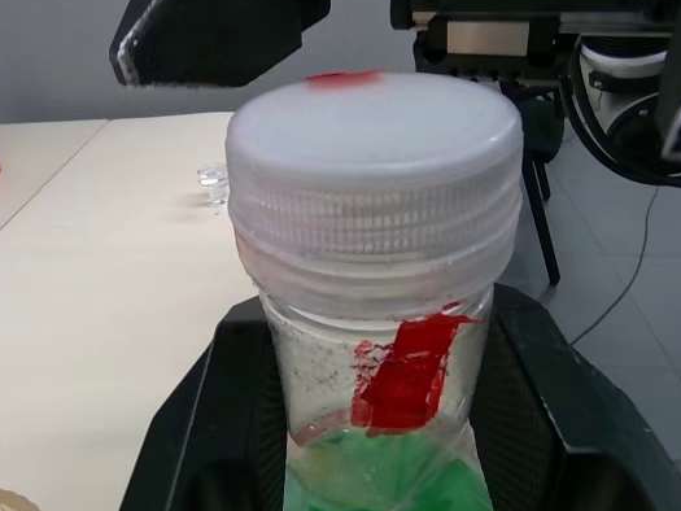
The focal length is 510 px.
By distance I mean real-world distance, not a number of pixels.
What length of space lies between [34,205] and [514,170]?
50.4 cm

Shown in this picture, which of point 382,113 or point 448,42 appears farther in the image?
point 448,42

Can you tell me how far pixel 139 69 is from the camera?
6.8 cm

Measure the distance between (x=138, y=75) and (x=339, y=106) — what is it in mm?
29

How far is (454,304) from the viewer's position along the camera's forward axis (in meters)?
0.061

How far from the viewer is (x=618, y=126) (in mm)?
257

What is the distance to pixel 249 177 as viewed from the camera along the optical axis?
2.23 inches

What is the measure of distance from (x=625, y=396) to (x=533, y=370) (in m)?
0.011

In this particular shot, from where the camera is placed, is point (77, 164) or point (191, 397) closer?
point (191, 397)

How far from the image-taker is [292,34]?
104mm

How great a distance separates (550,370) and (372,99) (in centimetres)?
4.1

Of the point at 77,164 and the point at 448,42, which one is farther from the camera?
the point at 77,164

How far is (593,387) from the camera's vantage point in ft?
0.203

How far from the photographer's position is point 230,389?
0.063 meters

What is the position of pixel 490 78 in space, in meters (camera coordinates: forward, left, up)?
(0.118, -0.034, 0.041)

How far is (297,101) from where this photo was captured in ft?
0.217

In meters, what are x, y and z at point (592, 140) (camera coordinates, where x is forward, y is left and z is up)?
(0.271, -0.132, 0.060)

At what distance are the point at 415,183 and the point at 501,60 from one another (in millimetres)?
73

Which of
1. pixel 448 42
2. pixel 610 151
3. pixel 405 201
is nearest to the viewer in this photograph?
pixel 405 201

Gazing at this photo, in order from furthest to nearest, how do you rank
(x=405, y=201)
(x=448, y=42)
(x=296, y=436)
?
(x=448, y=42)
(x=296, y=436)
(x=405, y=201)

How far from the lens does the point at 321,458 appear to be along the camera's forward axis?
0.256ft

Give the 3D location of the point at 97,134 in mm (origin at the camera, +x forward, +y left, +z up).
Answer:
(595, 290, 145)

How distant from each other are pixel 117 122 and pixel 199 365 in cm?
63.9
